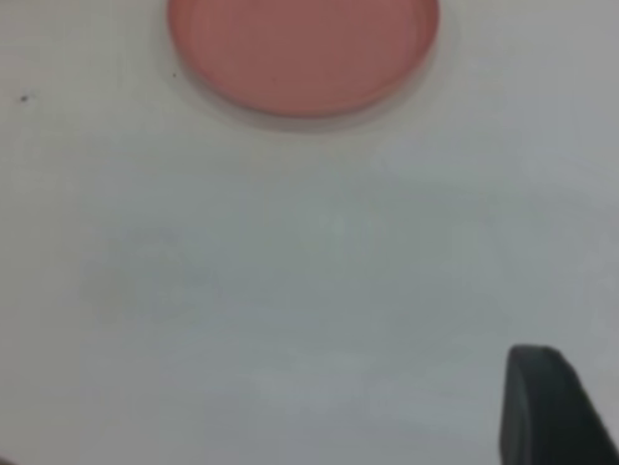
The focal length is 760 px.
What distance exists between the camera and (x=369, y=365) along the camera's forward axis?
1.468ft

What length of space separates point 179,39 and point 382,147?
6.86 inches

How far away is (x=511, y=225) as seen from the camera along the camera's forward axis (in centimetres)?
49.5

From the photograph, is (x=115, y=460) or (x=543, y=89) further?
(x=543, y=89)

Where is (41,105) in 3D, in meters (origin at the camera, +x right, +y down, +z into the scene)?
(-0.191, -0.091, 0.543)

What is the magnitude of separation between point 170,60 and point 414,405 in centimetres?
30.8

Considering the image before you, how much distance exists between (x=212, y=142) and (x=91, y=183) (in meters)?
0.086

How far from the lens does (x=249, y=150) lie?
525 millimetres

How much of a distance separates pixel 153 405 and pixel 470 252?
8.48 inches

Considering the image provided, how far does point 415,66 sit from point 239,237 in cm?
18.1

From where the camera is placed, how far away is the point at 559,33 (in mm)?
580

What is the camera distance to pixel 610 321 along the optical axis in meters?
0.462

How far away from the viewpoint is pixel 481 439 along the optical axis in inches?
16.79

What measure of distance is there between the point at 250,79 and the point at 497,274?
0.225m

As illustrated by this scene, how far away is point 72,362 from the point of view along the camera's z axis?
17.65 inches

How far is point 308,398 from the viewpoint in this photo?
0.438 m

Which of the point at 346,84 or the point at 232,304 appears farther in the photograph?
the point at 346,84

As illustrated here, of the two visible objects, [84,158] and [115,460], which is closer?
[115,460]

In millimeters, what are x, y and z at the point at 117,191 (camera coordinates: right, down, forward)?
(-128, -28, 507)

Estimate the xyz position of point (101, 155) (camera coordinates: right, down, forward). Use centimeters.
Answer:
(-14.3, -5.3, 52.2)

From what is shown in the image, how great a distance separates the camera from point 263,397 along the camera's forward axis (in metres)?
0.438
